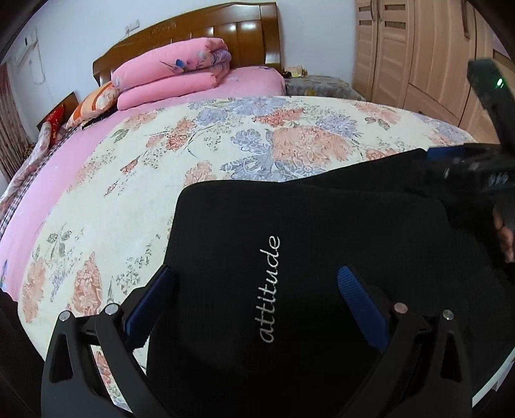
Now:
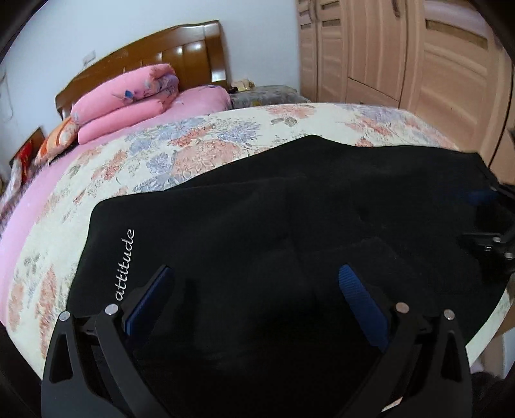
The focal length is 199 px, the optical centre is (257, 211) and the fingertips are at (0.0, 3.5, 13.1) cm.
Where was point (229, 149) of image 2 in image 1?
[337, 142]
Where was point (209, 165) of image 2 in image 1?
[322, 157]
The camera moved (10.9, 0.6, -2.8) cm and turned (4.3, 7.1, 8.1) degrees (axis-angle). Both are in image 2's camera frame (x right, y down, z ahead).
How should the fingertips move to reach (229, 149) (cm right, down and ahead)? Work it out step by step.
In image 1: (337, 142)
Lens distortion: too large to triangulate
Estimated depth ≈ 29.5 cm
Right of the camera ≈ -4.3 cm
Down from the camera ≈ -9.6 cm
Offset = (right, down, depth) - fingertips = (-4.3, -9.6, 29.5) - (0.0, 3.5, 13.1) = (-4.3, -13.1, 16.4) cm
Between the fingers? no
